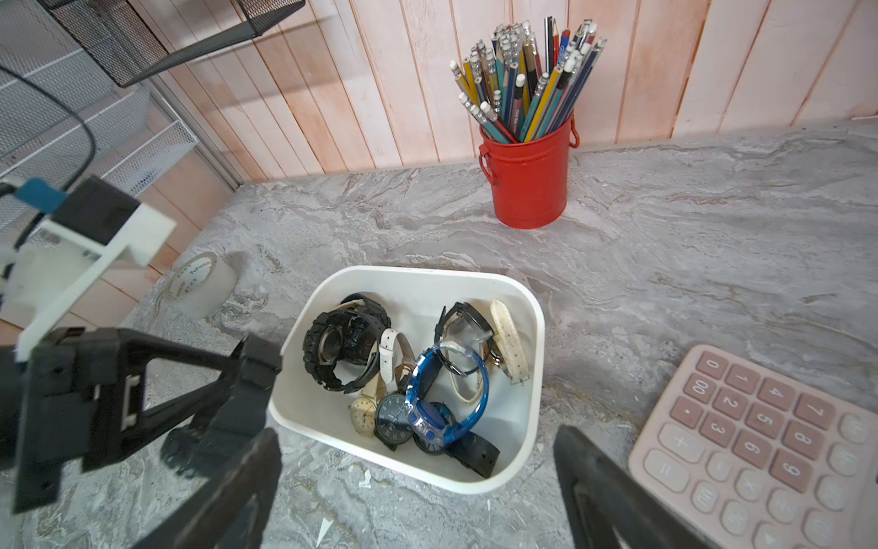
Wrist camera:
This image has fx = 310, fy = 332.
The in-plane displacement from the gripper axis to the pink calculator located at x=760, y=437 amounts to 8.9 inches to the right and 3.8 inches down.
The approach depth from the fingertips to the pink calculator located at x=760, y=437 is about 3.0 inches.
